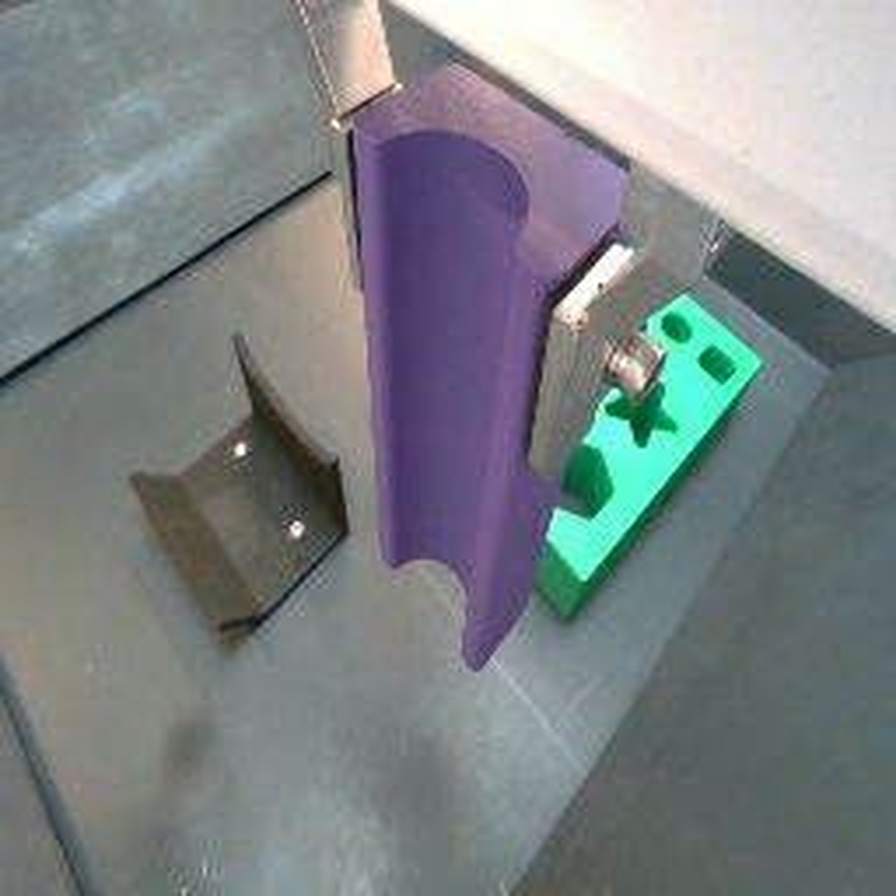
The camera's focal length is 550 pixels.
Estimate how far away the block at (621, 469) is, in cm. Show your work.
True span ≈ 23.4 cm
Edges: (542, 588), (719, 323)
Span in the image = √((719 − 542)² + (588 − 323)²) = 319 px
Depth = focal length × true span / span in the image = 550 × 23.4 / 319 = 40.3 cm
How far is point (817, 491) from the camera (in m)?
0.40
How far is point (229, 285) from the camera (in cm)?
53.3
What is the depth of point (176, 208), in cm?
53.3
